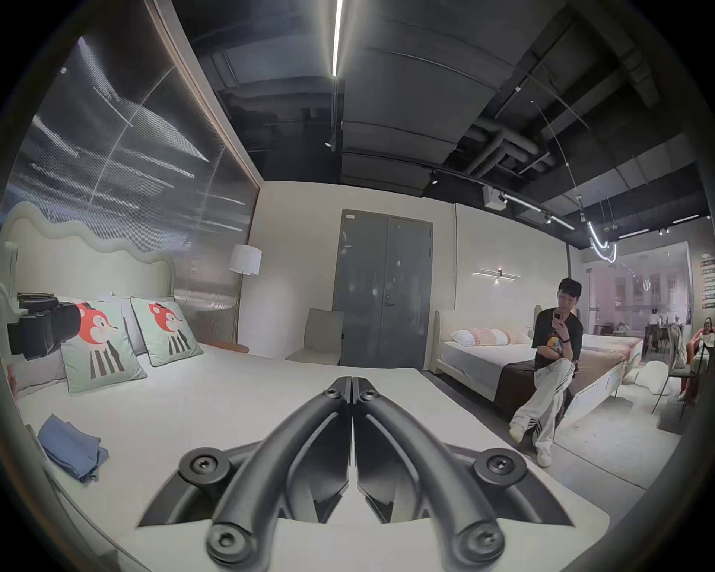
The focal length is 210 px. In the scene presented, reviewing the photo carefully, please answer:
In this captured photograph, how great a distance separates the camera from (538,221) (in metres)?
3.298

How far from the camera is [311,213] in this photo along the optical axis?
9.861 feet

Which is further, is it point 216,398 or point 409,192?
point 409,192

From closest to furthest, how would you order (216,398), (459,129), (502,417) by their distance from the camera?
(216,398) → (502,417) → (459,129)

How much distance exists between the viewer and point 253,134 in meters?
2.871

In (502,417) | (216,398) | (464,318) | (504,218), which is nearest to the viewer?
(216,398)

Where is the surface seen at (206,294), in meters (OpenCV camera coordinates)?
(-1.635, 0.076, 1.917)

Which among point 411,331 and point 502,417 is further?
point 411,331

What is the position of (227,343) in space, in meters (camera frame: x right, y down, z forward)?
(-1.335, 0.573, 1.867)

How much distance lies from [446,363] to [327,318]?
1.690 m

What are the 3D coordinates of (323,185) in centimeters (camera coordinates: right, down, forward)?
(-53.9, -159.9, 306.1)

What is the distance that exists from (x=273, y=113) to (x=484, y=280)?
174.89 inches

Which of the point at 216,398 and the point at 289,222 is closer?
the point at 216,398

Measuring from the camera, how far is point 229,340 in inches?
95.43

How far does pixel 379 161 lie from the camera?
8.102ft

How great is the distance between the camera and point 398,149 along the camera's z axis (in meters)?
2.171

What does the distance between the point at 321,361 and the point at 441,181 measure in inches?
136.02

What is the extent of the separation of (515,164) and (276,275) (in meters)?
4.712

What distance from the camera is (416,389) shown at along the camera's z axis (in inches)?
39.65

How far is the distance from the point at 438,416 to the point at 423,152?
2623 millimetres

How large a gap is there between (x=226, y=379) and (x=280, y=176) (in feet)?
10.565

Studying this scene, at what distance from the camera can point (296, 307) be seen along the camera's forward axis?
2.862 metres

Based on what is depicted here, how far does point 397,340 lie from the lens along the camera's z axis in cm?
298.6
